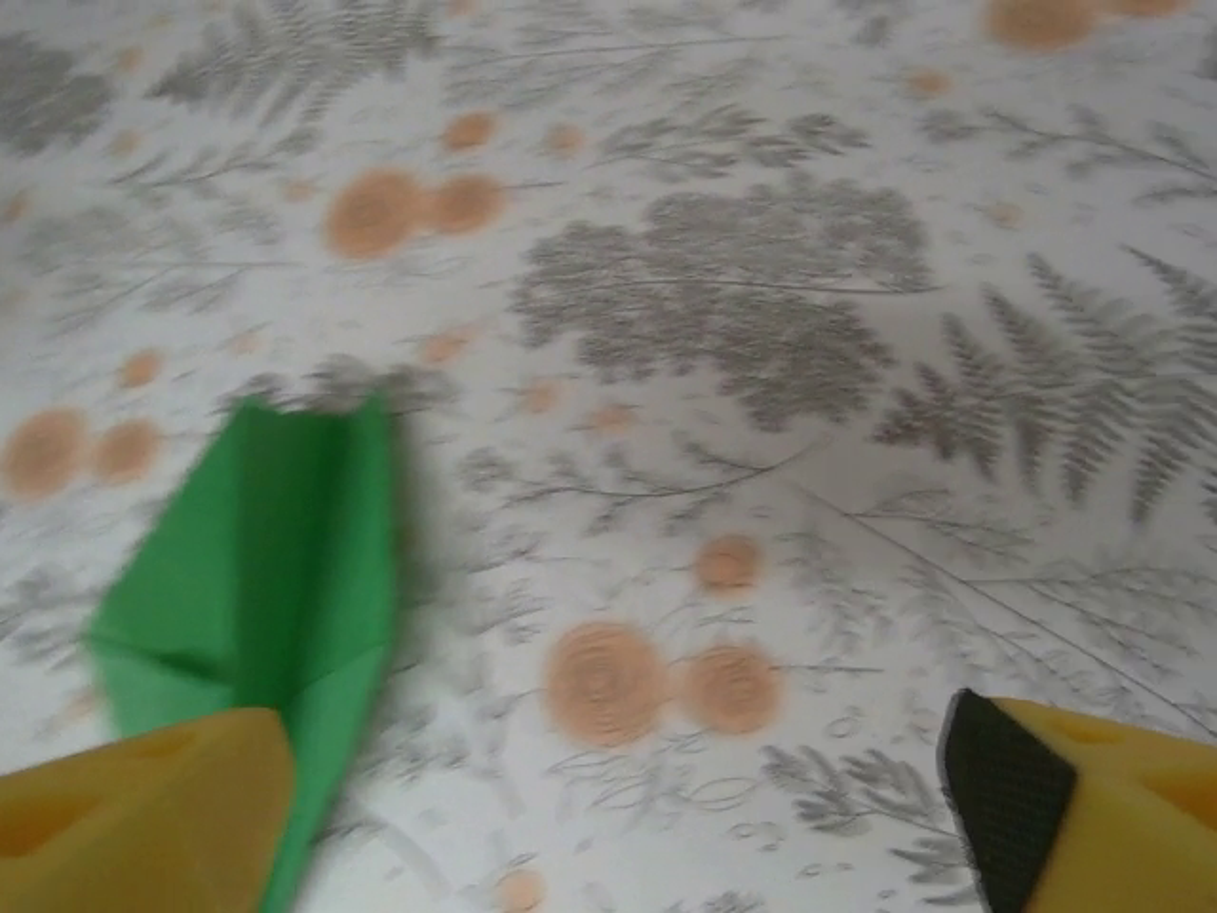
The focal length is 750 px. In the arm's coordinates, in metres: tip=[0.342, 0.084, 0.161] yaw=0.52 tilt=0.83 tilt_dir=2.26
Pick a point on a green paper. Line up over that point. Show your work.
Green paper: pixel (255, 600)
Going straight down, the gripper lands at: (710, 743)
Offset right in the picture ≈ -0.140 m
Offset up in the picture ≈ 0.045 m
Picture right, in the arm's axes = (cos(yaw), sin(yaw)) = (cos(0.52), sin(0.52)) = (0.868, 0.497)
Picture up, in the arm's axes = (-sin(yaw), cos(yaw)) = (-0.497, 0.868)
Move = offset right · picture right + offset up · picture up = -0.140 · (0.868, 0.497) + 0.045 · (-0.497, 0.868) = (-0.144, -0.031) m
Target = tip + move = (0.342, 0.084) + (-0.144, -0.031) = (0.198, 0.053) m
Distance to move = √((-0.144)² + (-0.031)²) = 0.147 m
Lined up to begin with (within 0.02 m)? 0.147 ≥ 0.02, so no
